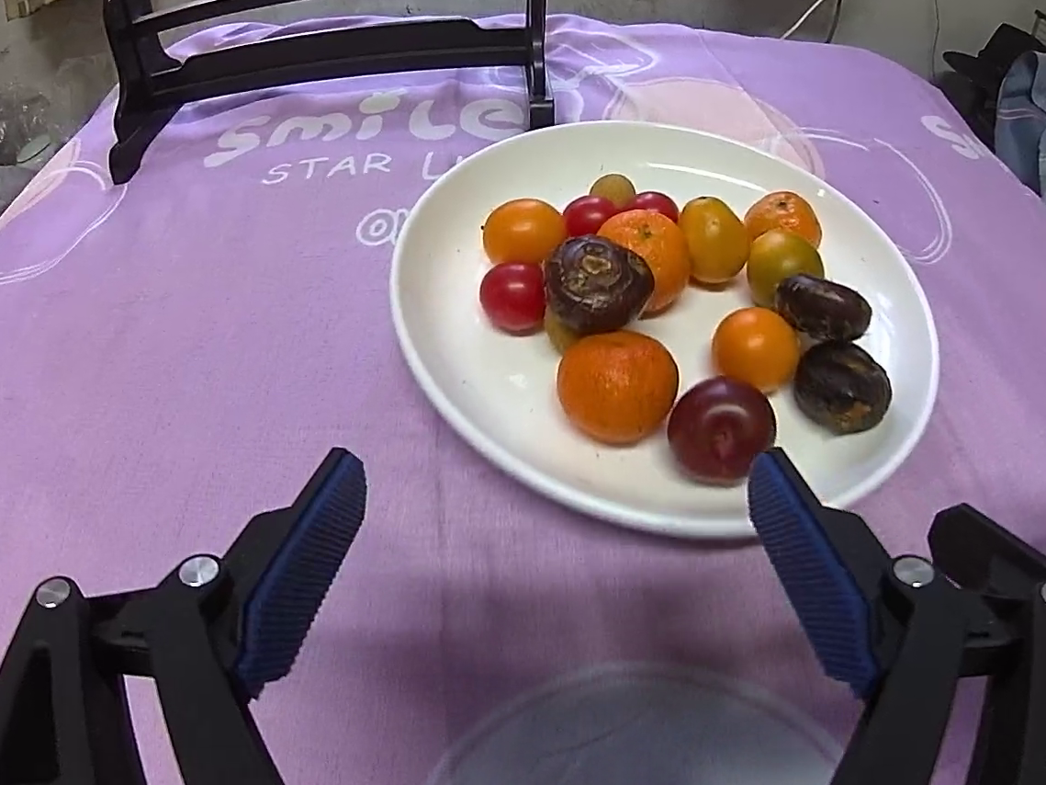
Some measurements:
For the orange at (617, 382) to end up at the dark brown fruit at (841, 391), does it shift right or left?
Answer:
Right
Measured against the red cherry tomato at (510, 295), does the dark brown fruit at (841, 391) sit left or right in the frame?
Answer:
Right
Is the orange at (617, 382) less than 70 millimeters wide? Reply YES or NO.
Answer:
YES
